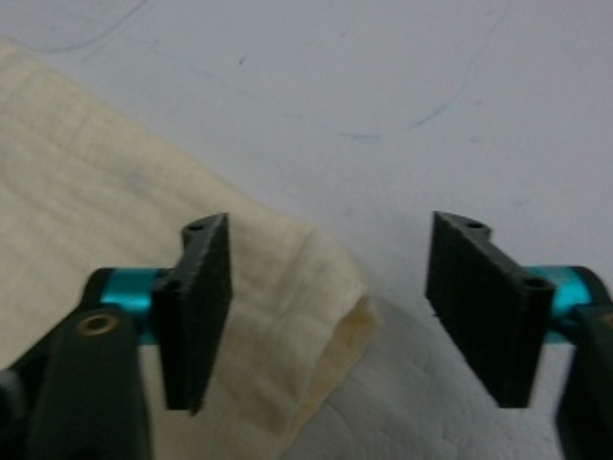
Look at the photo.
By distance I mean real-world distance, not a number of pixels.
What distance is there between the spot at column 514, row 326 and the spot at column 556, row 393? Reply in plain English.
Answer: About 1.9 inches.
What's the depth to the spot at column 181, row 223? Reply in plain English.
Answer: Its depth is about 4.1 inches.
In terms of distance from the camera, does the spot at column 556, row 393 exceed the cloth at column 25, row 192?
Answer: Nope
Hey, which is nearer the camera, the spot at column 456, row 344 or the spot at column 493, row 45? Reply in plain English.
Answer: The spot at column 456, row 344 is the nearer one.
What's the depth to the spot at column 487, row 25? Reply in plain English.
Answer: The spot at column 487, row 25 sits about 6.2 inches away.
